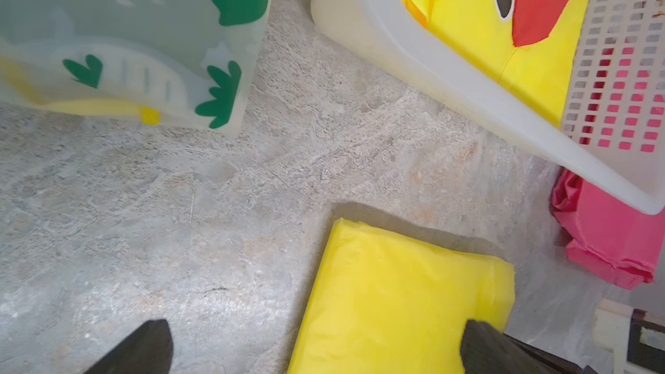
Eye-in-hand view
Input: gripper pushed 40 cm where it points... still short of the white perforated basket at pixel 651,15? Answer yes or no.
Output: No
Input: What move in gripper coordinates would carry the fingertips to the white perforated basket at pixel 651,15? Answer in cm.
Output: Right 30.2 cm, then up 6.0 cm, then forward 24.6 cm
